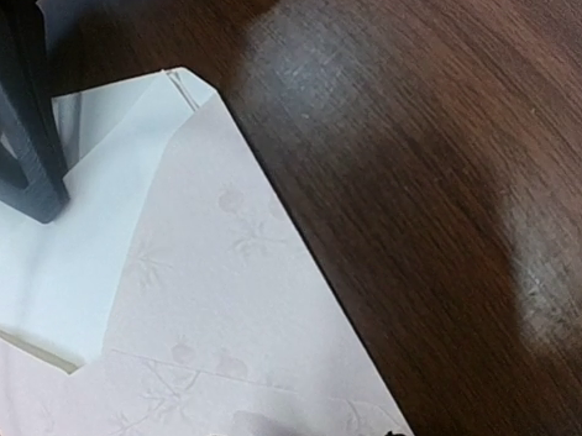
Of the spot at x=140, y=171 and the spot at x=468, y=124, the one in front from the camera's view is the spot at x=468, y=124.
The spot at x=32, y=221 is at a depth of 15 centimeters.
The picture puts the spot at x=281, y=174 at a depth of 11 centimeters.
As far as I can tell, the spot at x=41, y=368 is 14 centimeters from the camera.
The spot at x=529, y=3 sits 9 centimeters from the camera.
